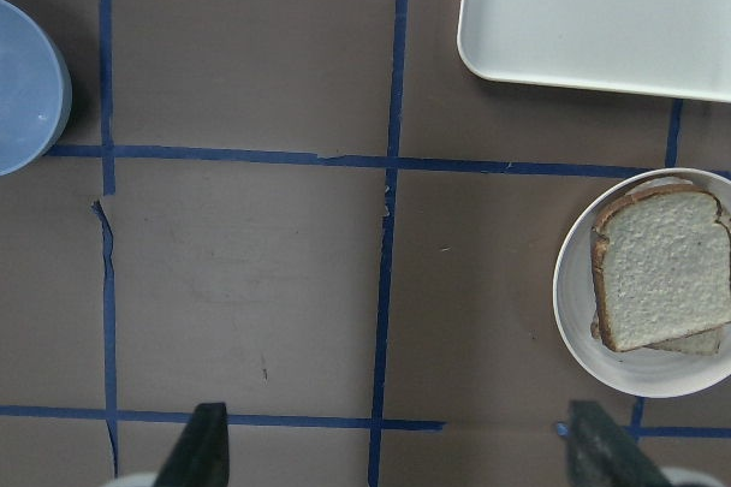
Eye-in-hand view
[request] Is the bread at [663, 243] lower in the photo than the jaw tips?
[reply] no
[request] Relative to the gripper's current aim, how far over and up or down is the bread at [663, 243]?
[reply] right 23.8 cm, up 0.3 cm
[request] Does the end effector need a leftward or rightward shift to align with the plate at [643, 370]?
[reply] right
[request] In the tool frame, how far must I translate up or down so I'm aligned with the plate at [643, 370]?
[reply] down 12.0 cm
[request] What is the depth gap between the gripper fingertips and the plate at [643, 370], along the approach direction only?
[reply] ~33.3 cm
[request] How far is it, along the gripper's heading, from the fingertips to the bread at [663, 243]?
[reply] ~29.3 cm
